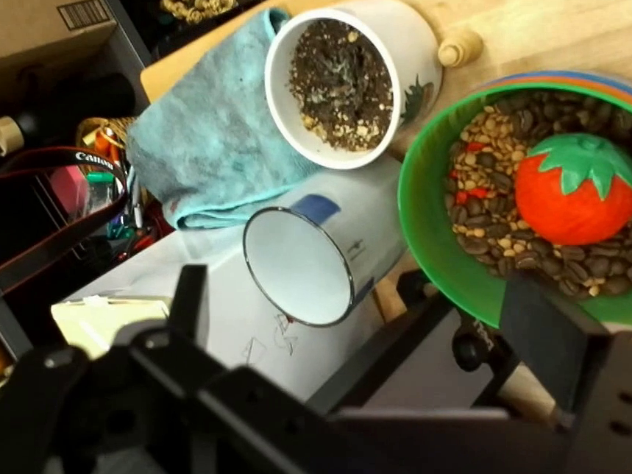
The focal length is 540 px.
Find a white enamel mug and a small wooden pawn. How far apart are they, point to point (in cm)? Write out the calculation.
White enamel mug: pixel (364, 224), depth ≈ 27.9 cm
Small wooden pawn: pixel (460, 48), depth ≈ 25.7 cm
Gap in the image plane ≈ 9.4 cm
Depth gap = 27.9 - 25.7 = 2.2 cm
Straight-line distance = sqrt(gap in the image plane^2 + depth gap^2) = sqrt(9.4^2 + 2.2^2) = 9.7 cm
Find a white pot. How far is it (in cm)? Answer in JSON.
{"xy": [409, 43], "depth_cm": 25.7}
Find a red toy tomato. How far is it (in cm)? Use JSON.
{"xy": [577, 198], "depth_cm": 20.6}
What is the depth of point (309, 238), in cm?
27.2
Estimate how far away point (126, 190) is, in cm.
76.9
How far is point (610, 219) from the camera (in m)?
0.21
